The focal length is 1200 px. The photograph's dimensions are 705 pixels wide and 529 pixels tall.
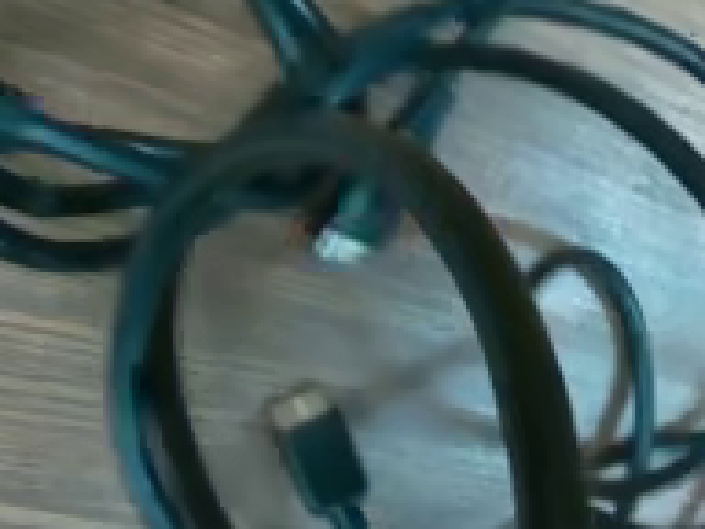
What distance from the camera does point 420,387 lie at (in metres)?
0.291

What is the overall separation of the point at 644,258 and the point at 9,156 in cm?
16.2

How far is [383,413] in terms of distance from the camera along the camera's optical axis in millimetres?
288

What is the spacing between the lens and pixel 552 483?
0.298 ft

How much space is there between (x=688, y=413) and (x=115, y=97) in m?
0.184

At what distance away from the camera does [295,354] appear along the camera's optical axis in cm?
27.4

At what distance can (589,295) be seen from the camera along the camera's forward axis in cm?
30.7

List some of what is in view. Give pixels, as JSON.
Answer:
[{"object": "cables", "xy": [515, 376]}]

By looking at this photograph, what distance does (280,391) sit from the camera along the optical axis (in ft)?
0.900

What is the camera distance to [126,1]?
0.240m

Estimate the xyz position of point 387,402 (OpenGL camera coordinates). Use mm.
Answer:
(9, -33, -288)

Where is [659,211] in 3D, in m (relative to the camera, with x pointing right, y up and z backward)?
(0.082, 0.014, -0.311)

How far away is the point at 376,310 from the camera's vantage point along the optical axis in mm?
280
